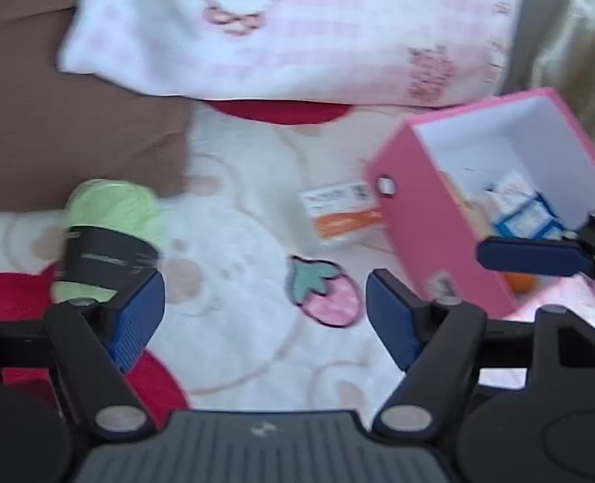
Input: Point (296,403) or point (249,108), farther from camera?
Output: point (249,108)
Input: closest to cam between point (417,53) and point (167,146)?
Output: point (167,146)
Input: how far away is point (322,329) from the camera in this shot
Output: approximately 430 mm
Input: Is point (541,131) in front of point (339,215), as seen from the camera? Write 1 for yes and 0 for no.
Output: 0
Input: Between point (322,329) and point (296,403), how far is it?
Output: approximately 72 mm
